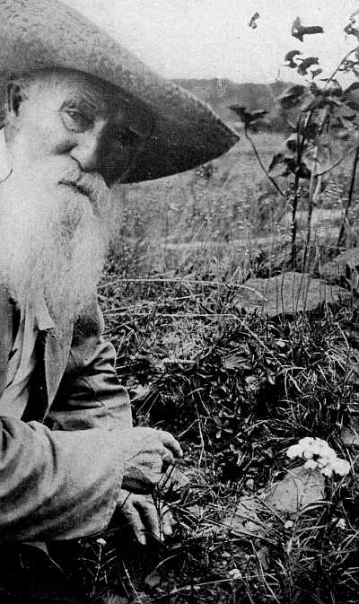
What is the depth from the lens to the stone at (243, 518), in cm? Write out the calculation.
Opposite edges: (223, 526), (262, 526)
True span across the view ~ 13.4 cm
Apparent span = 262 - 223 = 39 px
Focal length ~ 640 px
Distance from the camera = focal length * true span / apparent span = 640 * 13.4 / 39 = 219.9 cm
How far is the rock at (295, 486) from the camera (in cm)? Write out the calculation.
Opposite edges: (266, 503), (323, 476)
True span across the view ~ 21.9 cm
Apparent span = sqrt((323 - 266)**2 + (503 - 476)**2) = 63 px
Distance from the camera = focal length * true span / apparent span = 640 * 21.9 / 63 = 222.5 cm
